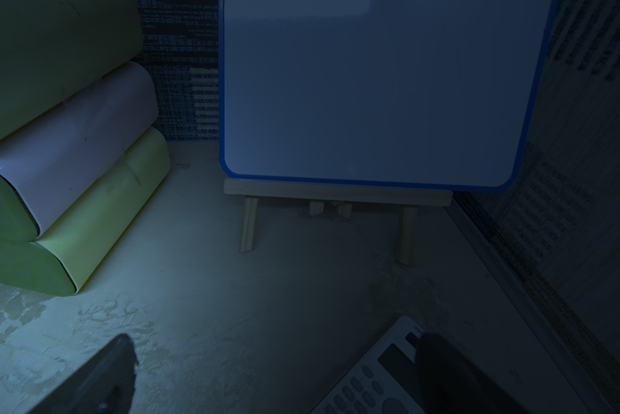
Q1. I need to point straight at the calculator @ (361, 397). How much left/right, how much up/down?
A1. 63 mm right; 148 mm down

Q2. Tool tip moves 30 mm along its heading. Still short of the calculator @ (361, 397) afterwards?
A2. yes

